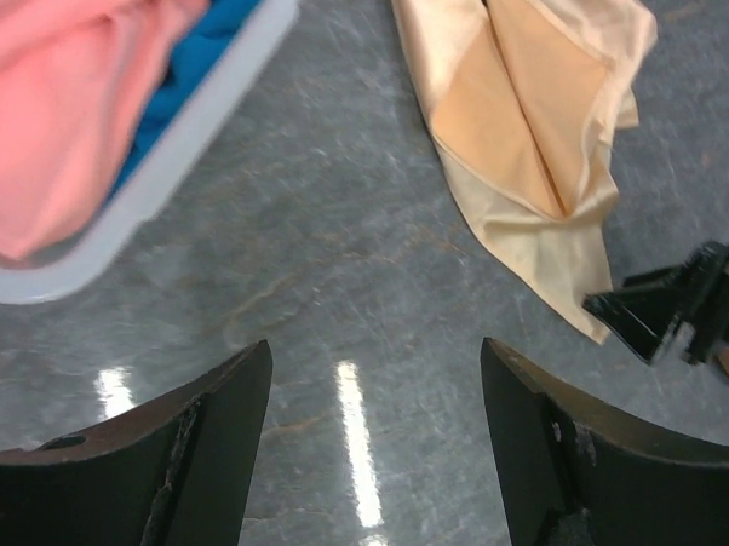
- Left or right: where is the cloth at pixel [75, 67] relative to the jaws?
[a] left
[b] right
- a
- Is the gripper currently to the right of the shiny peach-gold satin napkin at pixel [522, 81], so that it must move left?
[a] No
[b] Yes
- a
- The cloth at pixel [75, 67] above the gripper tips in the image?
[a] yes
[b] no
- a
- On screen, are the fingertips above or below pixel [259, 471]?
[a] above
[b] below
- a
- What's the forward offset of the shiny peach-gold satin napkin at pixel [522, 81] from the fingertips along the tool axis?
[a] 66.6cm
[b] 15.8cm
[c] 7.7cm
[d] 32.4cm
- d
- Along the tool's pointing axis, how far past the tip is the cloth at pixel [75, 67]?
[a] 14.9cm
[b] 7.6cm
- a
